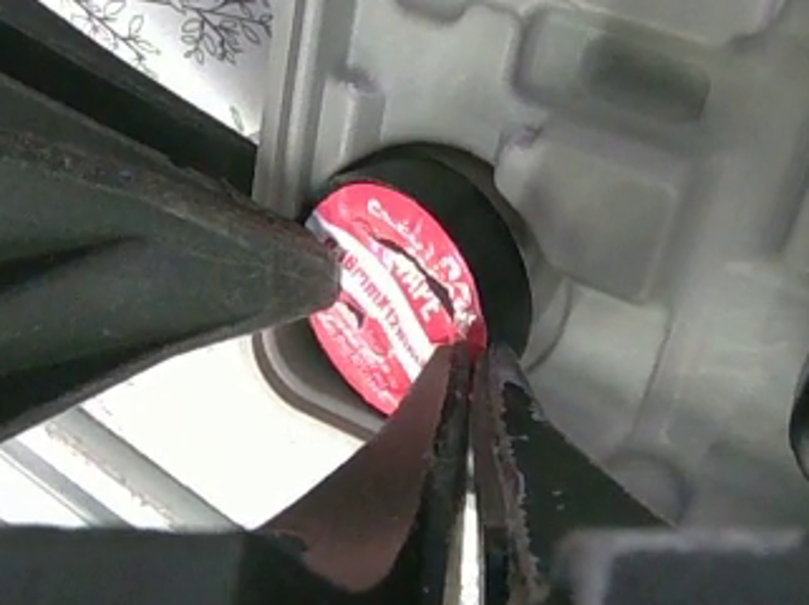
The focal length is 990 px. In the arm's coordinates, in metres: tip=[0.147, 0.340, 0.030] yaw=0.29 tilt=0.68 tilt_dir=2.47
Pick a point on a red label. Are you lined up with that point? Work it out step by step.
Red label: at (409, 301)
Where the gripper would land if it went straight down: (500, 341)
Error right in the image ~ -0.009 m
Error up in the image ~ 0.010 m
Image right, in the arm's axes = (cos(yaw), sin(yaw)) = (cos(0.29), sin(0.29)) = (0.958, 0.286)
Image up, in the arm's axes = (-sin(yaw), cos(yaw)) = (-0.286, 0.958)
Move = error right * image right + error up * image up = -0.009 * (0.958, 0.286) + 0.010 * (-0.286, 0.958) = (-0.011, 0.007) m
Target = tip + move = (0.147, 0.340) + (-0.011, 0.007) = (0.136, 0.347) m
Length of the move = sqrt((-0.011)**2 + 0.007**2) = 0.013 m
Lined up (within 0.02 m)? 0.013 < 0.02, so yes
